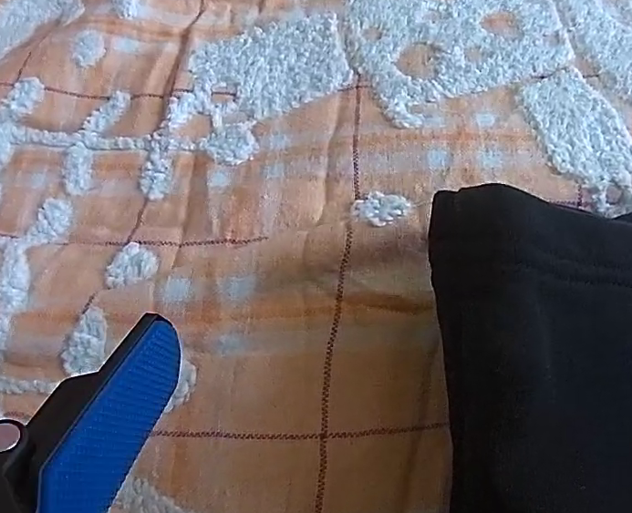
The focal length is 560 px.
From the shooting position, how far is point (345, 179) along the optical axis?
19.8 cm

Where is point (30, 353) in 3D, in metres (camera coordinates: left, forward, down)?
(0.096, 0.170, 0.035)

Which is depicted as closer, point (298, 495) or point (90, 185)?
point (298, 495)

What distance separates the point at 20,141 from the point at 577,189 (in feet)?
0.75

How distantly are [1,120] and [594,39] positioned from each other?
0.28 m

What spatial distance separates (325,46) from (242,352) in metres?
0.14

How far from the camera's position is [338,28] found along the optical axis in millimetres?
238

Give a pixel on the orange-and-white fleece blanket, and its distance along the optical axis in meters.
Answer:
(240, 244), 0.186 meters

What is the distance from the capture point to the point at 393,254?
0.18m

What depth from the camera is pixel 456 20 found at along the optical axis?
0.24 metres

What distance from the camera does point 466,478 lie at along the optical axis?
0.397 ft

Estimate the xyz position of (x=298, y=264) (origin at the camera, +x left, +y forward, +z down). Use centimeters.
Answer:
(0.6, 17.9, 0.3)

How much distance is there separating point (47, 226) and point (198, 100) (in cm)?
8.1

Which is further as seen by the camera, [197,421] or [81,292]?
[81,292]

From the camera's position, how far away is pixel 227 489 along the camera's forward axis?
0.492 ft

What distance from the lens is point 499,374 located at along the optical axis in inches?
4.85

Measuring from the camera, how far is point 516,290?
12.9cm

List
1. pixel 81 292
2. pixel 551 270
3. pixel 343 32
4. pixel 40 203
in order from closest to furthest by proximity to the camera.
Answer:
pixel 551 270
pixel 81 292
pixel 40 203
pixel 343 32
